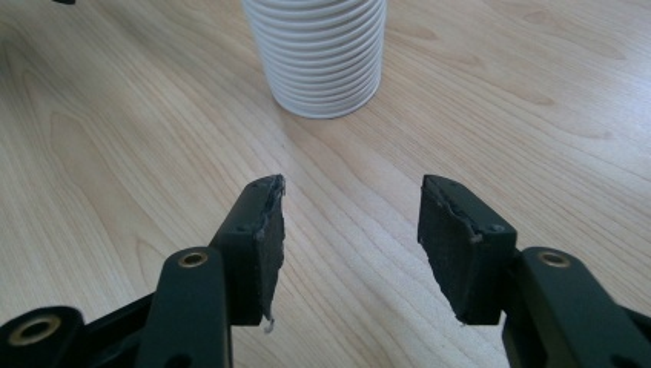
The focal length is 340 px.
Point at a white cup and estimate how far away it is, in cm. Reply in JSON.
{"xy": [320, 36], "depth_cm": 15.0}
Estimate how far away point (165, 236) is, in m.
0.179
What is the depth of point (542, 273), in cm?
6.3
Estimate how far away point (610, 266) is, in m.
0.150
